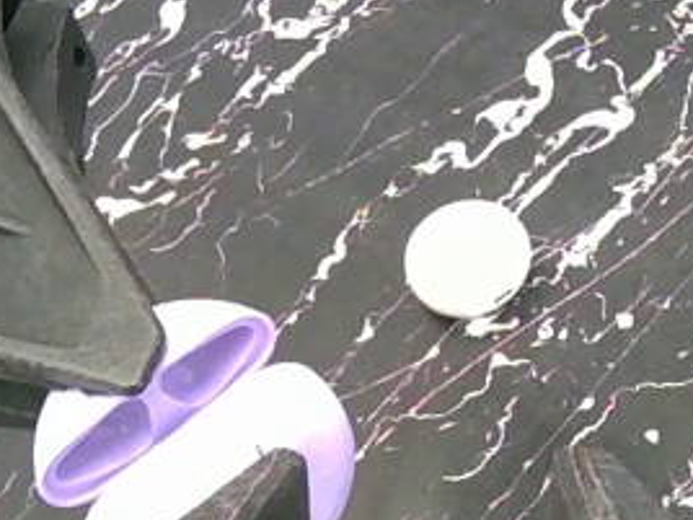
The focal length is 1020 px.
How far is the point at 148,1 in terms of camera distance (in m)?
0.596

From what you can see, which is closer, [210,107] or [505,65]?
[505,65]

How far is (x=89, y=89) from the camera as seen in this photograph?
0.854ft

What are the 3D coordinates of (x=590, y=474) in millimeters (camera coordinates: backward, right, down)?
(-122, 30, 27)

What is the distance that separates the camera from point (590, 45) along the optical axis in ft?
1.500

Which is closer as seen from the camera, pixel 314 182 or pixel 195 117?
pixel 314 182

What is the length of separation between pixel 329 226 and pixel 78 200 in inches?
10.59

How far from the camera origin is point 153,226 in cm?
48.9

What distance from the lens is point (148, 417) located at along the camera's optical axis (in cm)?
17.7

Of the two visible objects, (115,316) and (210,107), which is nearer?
(115,316)

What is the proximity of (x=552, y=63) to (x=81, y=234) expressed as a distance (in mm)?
322

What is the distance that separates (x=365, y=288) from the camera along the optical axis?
0.422m

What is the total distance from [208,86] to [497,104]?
0.515 ft

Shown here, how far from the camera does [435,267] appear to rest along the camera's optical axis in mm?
398

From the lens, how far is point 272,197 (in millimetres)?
472

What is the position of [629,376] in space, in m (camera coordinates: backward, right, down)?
(-0.355, 0.102, 0.042)

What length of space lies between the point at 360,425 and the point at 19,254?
0.223 metres
